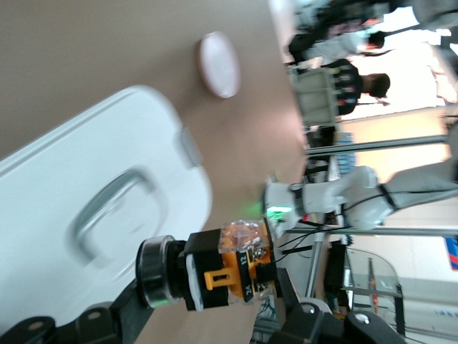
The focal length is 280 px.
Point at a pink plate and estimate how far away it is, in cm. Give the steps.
Location: (218, 64)
Endpoints: (207, 33), (228, 97)
Apparent size = sqrt((228 - 207)^2 + (97 - 33)^2) = 67 px
True size: about 18.0 cm
Distance from the camera = focal length * true size / apparent size = 280 * 18.0 / 67 = 75.2 cm
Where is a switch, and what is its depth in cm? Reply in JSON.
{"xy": [221, 275], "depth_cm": 13.1}
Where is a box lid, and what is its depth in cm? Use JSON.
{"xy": [79, 222], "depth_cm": 28.4}
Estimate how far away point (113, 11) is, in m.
0.494
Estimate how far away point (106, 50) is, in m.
0.470
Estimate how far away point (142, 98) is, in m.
0.366
